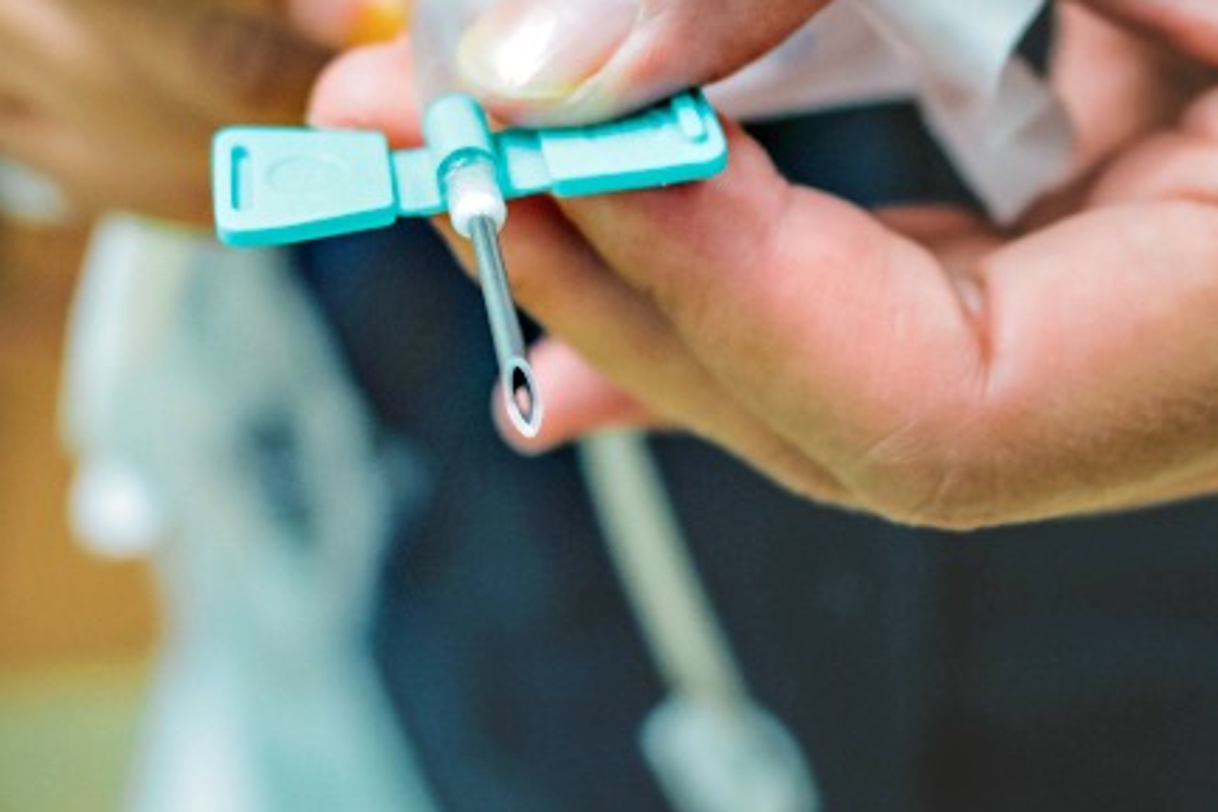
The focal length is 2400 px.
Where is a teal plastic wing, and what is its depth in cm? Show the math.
Location: (410, 181)
Opposite edges: (218, 193), (720, 136)
Size in the image = √((720 - 218)² + (193 - 136)²) = 505 px
True size ≈ 3.1 cm
Depth = focal length × true size / size in the image = 2400 × 3.1 / 505 = 14.7 cm
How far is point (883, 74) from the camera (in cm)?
18.0
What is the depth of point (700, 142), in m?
0.147
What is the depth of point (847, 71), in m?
0.179
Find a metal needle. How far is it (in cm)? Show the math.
Location: (506, 331)
Opposite edges: (477, 218), (531, 435)
Size in the image = √((531 - 477)² + (435 - 218)²) = 224 px
True size ≈ 1.3 cm
Depth = focal length × true size / size in the image = 2400 × 1.3 / 224 = 13.9 cm
